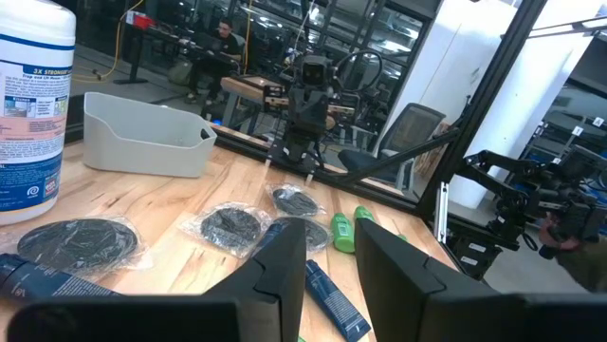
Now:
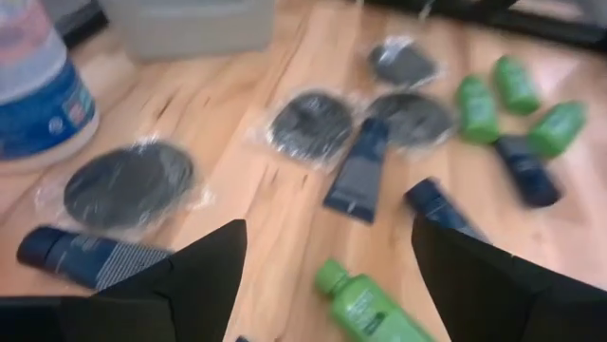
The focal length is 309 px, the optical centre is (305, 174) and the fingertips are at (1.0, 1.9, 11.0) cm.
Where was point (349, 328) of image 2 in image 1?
out of view
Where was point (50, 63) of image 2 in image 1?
[56, 148]
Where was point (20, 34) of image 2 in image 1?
[53, 127]
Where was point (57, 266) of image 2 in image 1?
[17, 283]
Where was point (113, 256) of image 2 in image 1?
[67, 283]
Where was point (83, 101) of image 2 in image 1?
[57, 181]
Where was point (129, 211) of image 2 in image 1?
[80, 259]
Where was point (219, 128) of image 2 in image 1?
[159, 220]
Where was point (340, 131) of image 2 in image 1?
[252, 232]
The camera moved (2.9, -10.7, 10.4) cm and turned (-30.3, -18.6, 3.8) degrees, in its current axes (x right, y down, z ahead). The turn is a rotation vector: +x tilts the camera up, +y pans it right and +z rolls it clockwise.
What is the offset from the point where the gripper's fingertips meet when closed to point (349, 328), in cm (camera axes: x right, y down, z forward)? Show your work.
In image 1: out of view, so can't triangulate
Depth by eye: about 19.6 cm
Right of the camera = (x - centre x) * depth / focal length = (349 - 305) * 19.6 / 309 = 2.8 cm
Down from the camera = (y - centre y) * depth / focal length = (328 - 174) * 19.6 / 309 = 9.8 cm
Offset = (right, down, depth) - fingertips = (2.8, 9.8, 19.6) - (1.0, 1.9, 11.0) = (1.8, 7.9, 8.6) cm
Between the fingers? no
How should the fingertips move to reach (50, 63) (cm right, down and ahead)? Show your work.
In image 1: (56, 148)
Lens distortion: small
Without the rotation = (56, 148) rotated by (30.3, 18.6, -3.8) degrees = (159, -4)
Parallax in x = 159 - 50 = 109 px
Pixels from centre = 159 - 305 = -146 px
Depth = (focal length * move right - pixels from centre * move ahead) / parallax = (309 * 2.9 - (-146) * 10.4) / 109 = (896.1 - (-1518.4)) / 109 = 2414.5 / 109 = 22.2 cm
Right of the camera: about -18.6 cm
Down from the camera: about -8.1 cm
Offset = (right, down, depth) - fingertips = (-18.6, -8.1, 22.2) - (1.0, 1.9, 11.0) = (-19.6, -10.0, 11.2) cm
Between the fingers? no
